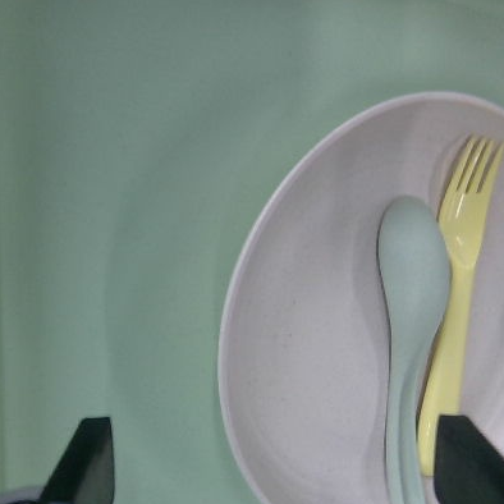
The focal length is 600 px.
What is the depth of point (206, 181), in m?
0.22
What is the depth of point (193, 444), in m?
0.24
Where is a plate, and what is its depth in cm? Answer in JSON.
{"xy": [303, 326], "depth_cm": 25.0}
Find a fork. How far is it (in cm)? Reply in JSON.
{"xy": [463, 211], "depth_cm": 26.8}
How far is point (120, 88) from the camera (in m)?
0.20
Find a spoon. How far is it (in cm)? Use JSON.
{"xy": [415, 267], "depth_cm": 25.0}
